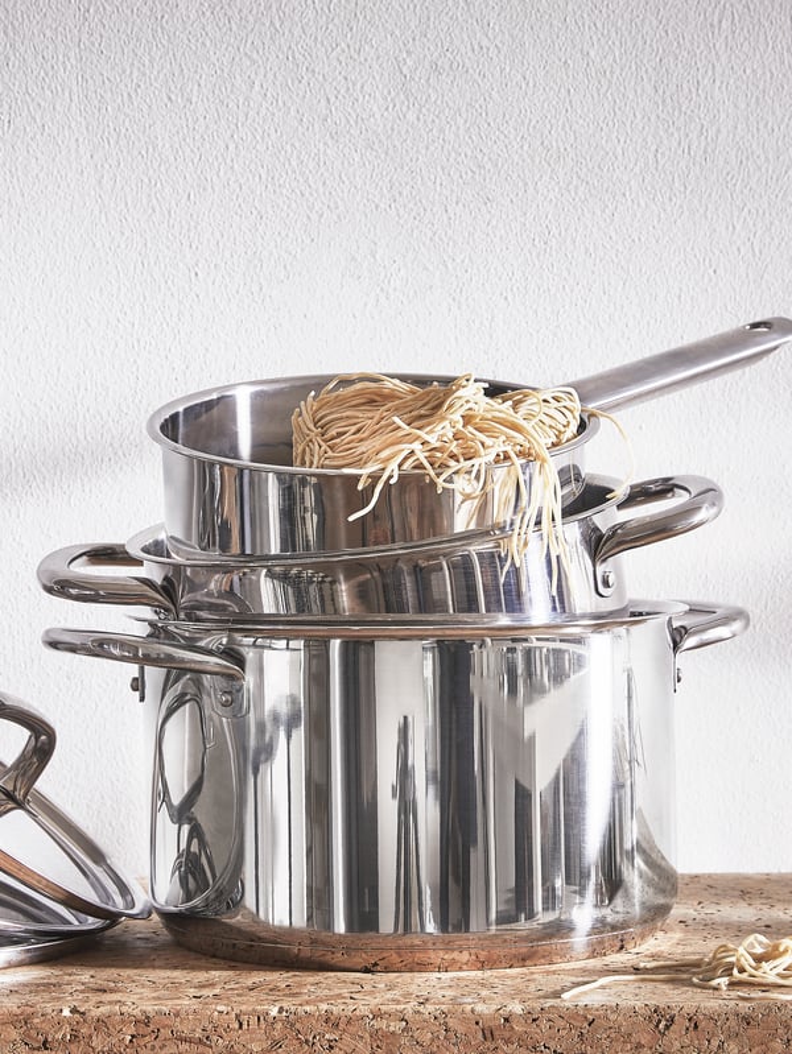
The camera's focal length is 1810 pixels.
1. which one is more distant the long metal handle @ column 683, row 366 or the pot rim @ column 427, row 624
long metal handle
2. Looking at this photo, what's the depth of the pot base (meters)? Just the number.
0.799
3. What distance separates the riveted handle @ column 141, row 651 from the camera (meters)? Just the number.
0.806
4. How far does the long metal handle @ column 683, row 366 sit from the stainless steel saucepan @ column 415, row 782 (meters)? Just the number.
0.273
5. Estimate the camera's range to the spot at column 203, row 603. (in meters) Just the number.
0.829
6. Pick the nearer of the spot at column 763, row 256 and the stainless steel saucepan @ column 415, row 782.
stainless steel saucepan @ column 415, row 782
